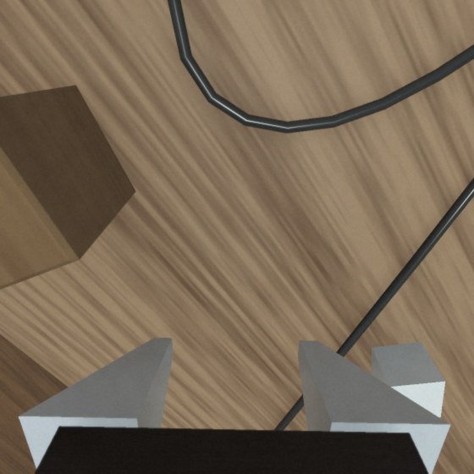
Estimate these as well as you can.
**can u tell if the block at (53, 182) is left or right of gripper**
left

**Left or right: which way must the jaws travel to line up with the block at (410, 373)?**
right

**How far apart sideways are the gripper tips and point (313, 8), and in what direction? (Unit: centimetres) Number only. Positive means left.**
-2.3

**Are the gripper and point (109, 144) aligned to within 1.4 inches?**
No

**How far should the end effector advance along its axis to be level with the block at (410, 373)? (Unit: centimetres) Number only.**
0.8

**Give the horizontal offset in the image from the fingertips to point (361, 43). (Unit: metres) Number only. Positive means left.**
-0.039

